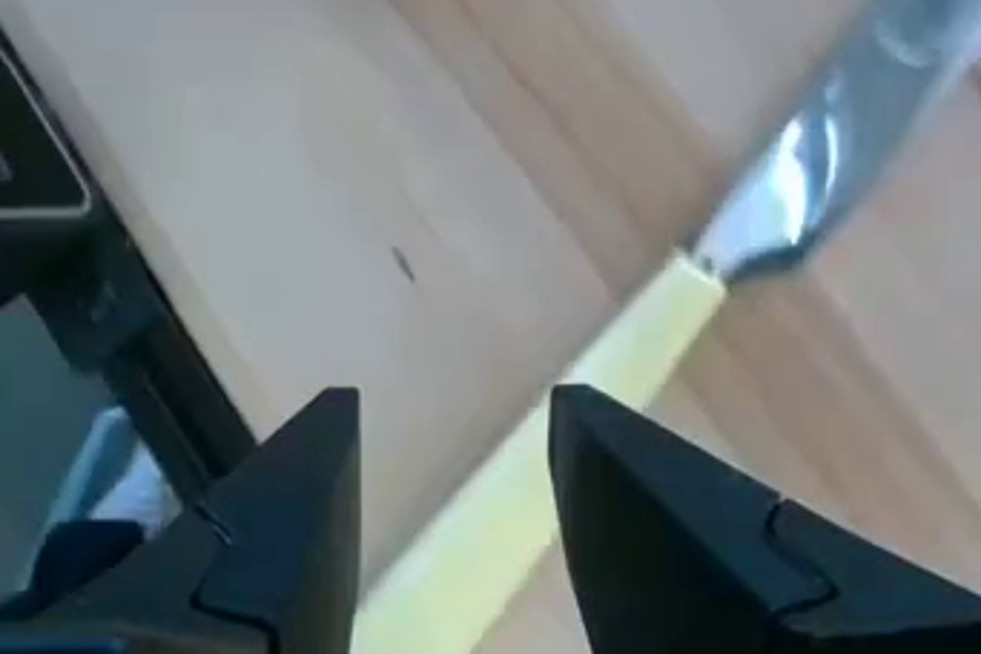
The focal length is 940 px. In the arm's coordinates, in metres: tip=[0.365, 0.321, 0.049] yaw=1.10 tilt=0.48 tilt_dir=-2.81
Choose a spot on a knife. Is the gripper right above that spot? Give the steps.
Knife: at (821, 196)
Going straight down, the gripper lands at: (555, 373)
Error right in the image ~ 0.040 m
Error up in the image ~ 0.028 m
Image right, in the arm's axes = (cos(yaw), sin(yaw)) = (cos(1.10), sin(1.10)) = (0.454, 0.891)
Image up, in the arm's axes = (-sin(yaw), cos(yaw)) = (-0.891, 0.454)
Move = error right * image right + error up * image up = 0.040 * (0.454, 0.891) + 0.028 * (-0.891, 0.454) = (-0.007, 0.048) m
Target = tip + move = (0.365, 0.321) + (-0.007, 0.048) = (0.358, 0.369) m
Distance to move = sqrt((-0.007)**2 + 0.048**2) = 0.049 m
Lined up (within 0.02 m)? 0.049 >= 0.02, so no
